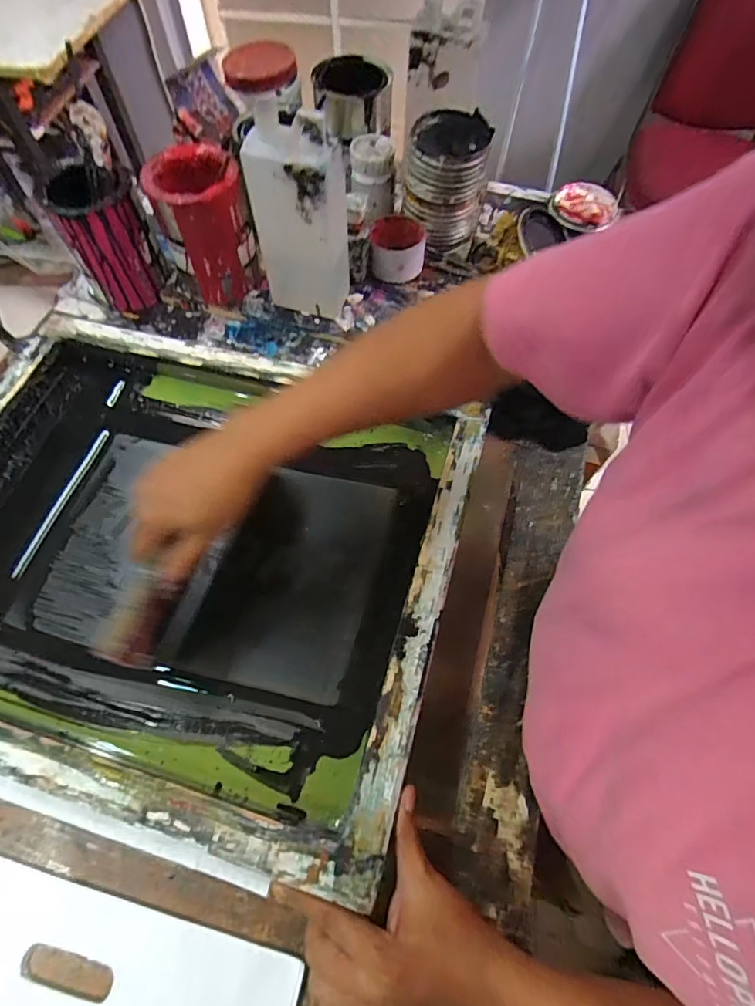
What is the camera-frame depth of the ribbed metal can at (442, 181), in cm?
65.2
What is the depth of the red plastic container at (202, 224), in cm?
60.5
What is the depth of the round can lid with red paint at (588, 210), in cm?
75.1
